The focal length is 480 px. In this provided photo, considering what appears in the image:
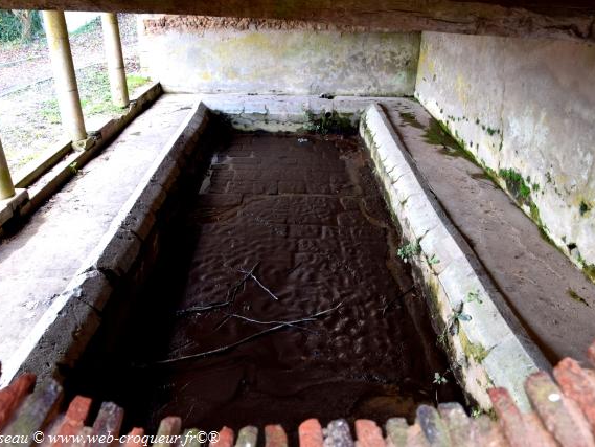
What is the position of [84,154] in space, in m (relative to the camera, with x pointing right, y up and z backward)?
(-2.77, 0.90, -6.21)

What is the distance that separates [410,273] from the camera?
5.04 meters

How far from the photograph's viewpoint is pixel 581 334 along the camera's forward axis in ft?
10.7

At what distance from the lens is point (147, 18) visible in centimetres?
932

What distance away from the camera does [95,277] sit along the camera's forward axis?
12.0 feet

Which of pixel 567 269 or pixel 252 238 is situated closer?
pixel 567 269

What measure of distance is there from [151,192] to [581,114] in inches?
167

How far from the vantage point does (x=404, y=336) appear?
4194 mm

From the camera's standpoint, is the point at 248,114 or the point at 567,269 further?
the point at 248,114

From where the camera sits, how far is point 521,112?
208 inches

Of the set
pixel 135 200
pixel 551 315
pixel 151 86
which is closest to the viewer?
pixel 551 315

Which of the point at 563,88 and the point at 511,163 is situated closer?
the point at 563,88

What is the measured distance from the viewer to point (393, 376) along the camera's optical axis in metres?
3.78

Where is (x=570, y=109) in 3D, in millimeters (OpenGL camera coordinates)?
(2436, 1018, -4370)

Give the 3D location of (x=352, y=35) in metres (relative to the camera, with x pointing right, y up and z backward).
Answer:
(1.09, 3.69, -9.50)

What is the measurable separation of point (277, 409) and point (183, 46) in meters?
8.08

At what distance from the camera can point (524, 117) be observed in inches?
206

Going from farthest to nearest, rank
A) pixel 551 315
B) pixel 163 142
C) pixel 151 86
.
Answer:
pixel 151 86 > pixel 163 142 > pixel 551 315

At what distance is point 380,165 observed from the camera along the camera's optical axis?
7.07 metres

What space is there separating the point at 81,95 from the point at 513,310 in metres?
8.30

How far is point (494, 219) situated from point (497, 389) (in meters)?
3.81

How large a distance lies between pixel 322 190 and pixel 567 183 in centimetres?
331

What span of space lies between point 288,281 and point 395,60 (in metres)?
6.53
